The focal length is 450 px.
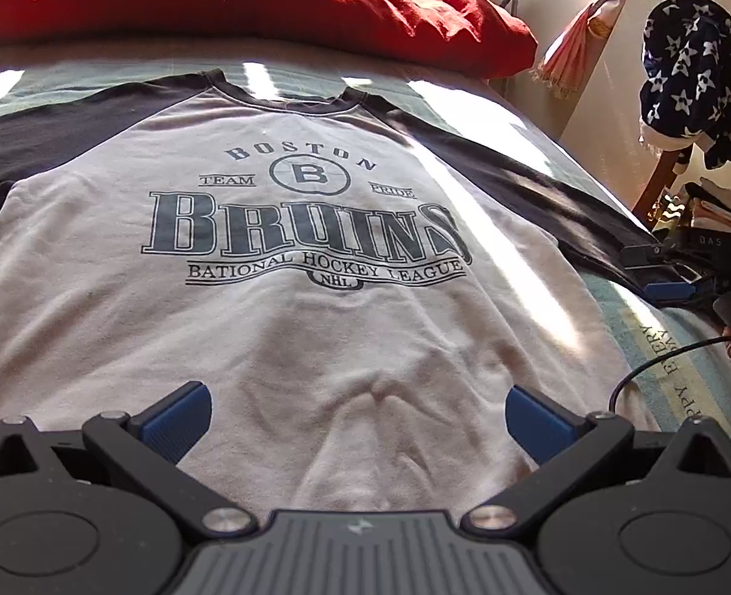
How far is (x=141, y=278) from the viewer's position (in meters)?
0.23

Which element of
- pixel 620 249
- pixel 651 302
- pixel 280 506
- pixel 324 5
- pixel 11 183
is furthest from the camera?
pixel 324 5

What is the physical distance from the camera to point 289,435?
188 mm

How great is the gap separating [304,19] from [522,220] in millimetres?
494

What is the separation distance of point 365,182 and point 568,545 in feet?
1.05

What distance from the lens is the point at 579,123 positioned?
66.02 inches

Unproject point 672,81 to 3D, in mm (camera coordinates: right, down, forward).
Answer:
(680, -464, 744)

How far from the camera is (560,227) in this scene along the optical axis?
42.8 centimetres

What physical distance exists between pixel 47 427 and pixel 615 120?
6.222 feet

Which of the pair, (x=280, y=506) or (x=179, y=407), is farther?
(x=280, y=506)

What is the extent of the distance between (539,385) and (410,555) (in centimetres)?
22.1

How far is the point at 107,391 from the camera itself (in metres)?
0.18

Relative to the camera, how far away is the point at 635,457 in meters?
0.08

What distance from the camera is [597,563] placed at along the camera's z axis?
0.05 m

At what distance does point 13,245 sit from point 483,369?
0.28 meters

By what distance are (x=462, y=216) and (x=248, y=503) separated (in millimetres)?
290

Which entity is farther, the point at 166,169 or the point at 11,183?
the point at 166,169

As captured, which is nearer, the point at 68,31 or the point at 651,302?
the point at 651,302

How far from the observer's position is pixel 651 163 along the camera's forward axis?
4.483 ft

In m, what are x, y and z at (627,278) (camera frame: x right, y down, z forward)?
(0.260, -0.017, 0.398)

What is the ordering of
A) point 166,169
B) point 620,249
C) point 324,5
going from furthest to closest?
point 324,5
point 620,249
point 166,169

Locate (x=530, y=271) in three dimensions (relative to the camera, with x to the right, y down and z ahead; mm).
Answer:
(132, -20, 347)

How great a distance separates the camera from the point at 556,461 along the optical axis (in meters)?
0.07
